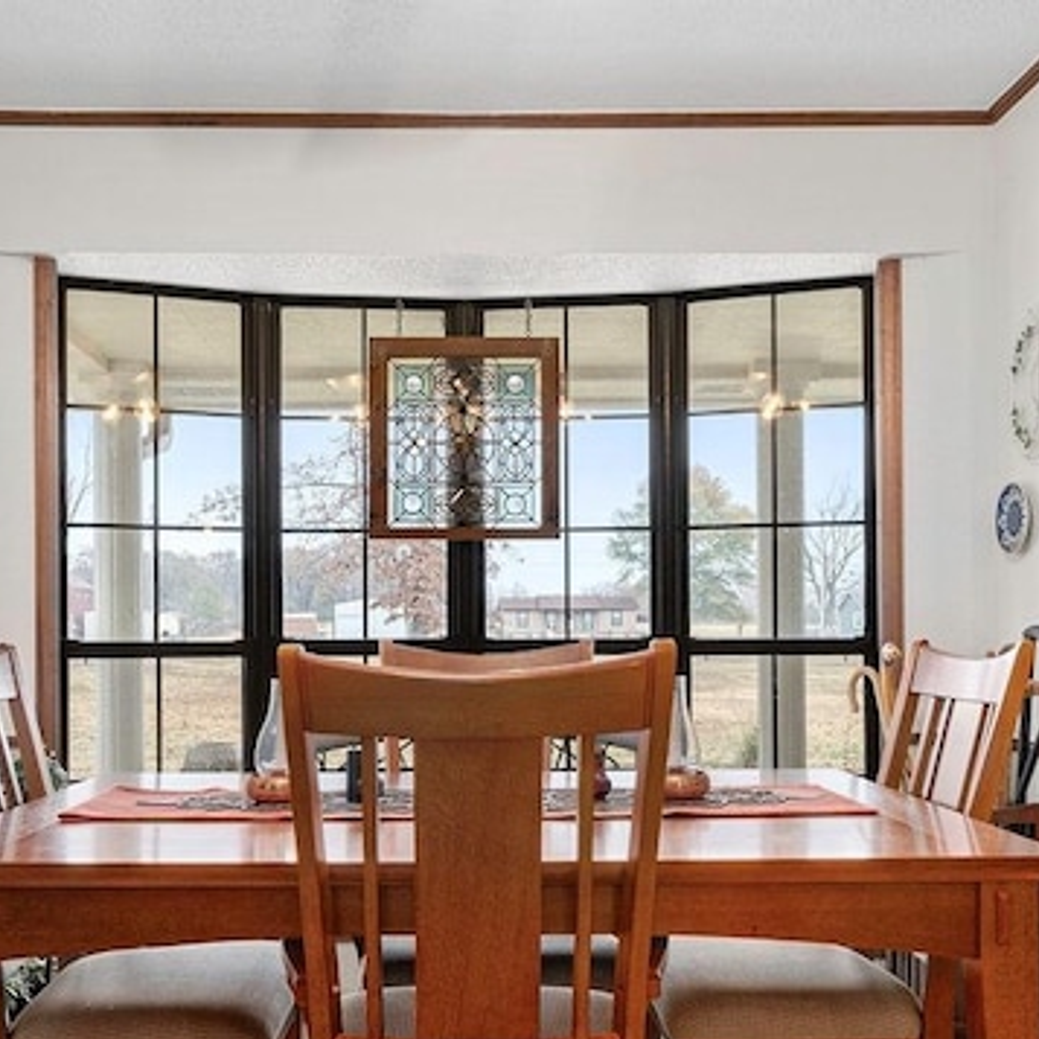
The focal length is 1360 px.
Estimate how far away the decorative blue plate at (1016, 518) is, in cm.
340.4
